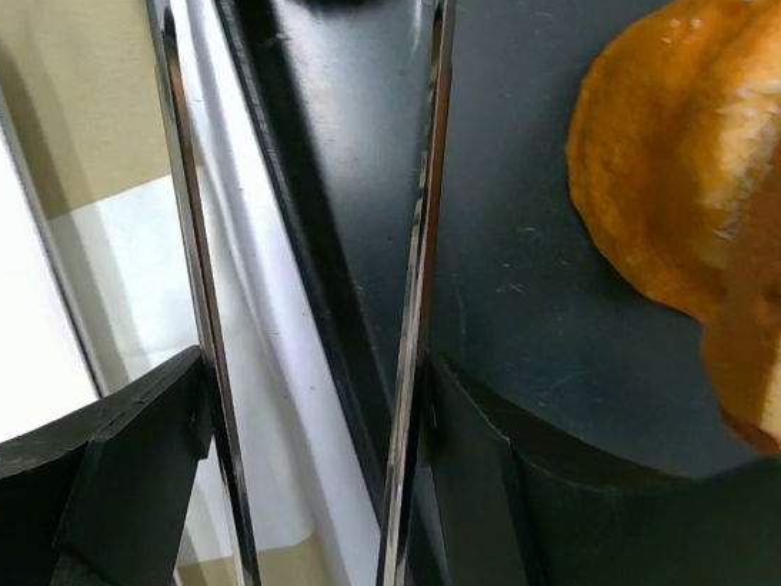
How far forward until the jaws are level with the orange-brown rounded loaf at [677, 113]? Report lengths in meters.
0.042 meters
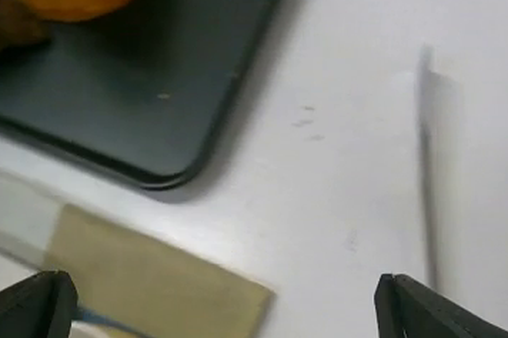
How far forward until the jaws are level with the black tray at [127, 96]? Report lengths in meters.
0.241 meters
